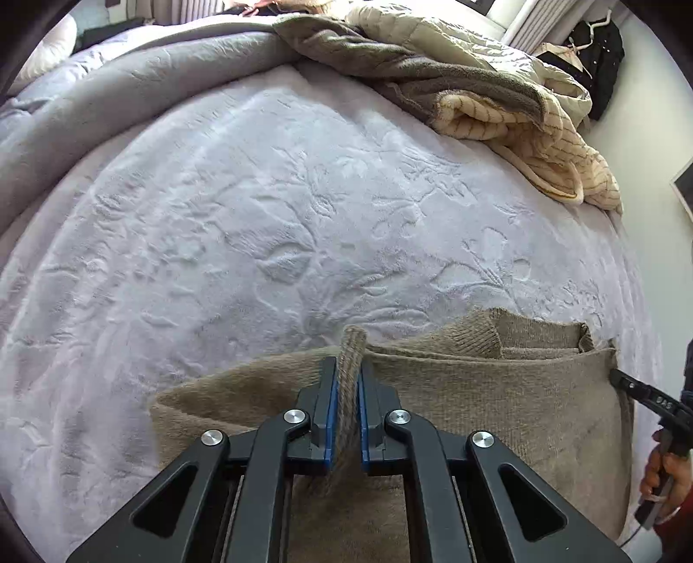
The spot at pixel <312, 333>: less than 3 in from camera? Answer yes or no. no
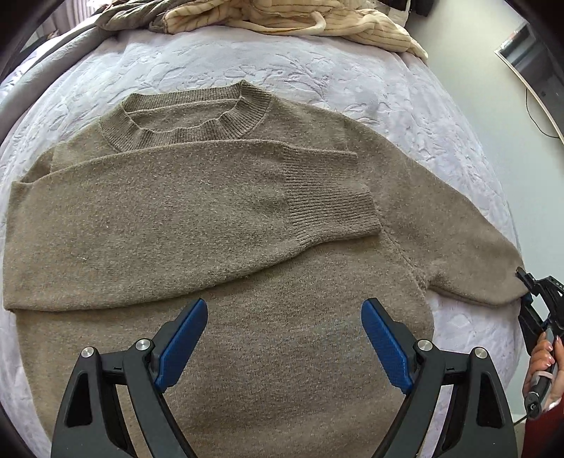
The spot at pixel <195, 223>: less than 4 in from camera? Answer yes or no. no
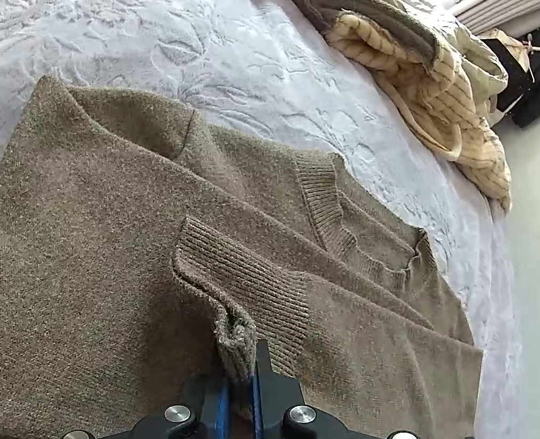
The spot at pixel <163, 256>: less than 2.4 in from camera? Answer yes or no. no
